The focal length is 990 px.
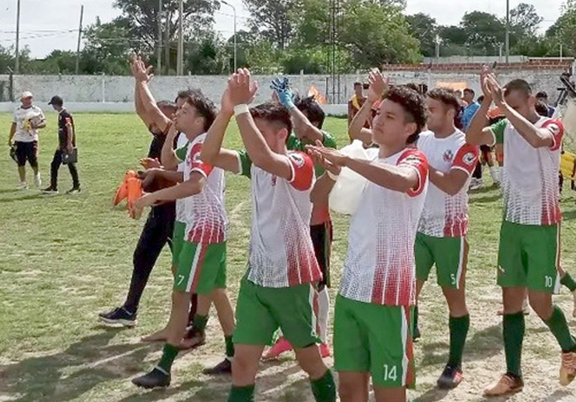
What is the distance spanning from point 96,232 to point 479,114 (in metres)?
8.54

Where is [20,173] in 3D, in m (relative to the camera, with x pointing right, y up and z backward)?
(-5.44, 0.56, -20.24)

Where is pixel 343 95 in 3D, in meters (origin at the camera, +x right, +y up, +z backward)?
(3.10, 5.83, -54.92)

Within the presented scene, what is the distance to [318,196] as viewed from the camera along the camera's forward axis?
7.45 meters

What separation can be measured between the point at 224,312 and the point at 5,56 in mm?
70835

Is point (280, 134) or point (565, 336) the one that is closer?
point (280, 134)

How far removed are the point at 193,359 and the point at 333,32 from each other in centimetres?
4795

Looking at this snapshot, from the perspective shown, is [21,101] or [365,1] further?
[365,1]

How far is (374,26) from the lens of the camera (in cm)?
7290

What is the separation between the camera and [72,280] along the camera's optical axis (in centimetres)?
1104

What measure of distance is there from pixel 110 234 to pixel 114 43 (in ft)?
214

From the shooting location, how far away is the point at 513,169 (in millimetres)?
7117

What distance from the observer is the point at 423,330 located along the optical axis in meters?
8.89

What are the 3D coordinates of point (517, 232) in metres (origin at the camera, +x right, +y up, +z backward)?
(1.65, -0.23, -7.06)

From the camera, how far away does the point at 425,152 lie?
6.98 metres

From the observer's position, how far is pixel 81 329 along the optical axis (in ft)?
29.4

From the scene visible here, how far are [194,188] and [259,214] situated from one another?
1.26 m

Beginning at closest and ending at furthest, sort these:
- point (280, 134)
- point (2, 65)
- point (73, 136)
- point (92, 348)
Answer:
1. point (280, 134)
2. point (92, 348)
3. point (73, 136)
4. point (2, 65)

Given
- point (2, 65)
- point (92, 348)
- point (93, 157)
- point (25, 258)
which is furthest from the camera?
point (2, 65)

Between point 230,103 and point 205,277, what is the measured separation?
105 inches

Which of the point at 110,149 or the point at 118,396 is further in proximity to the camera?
the point at 110,149

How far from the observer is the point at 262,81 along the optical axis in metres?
55.0

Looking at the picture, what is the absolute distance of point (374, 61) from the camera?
243 ft
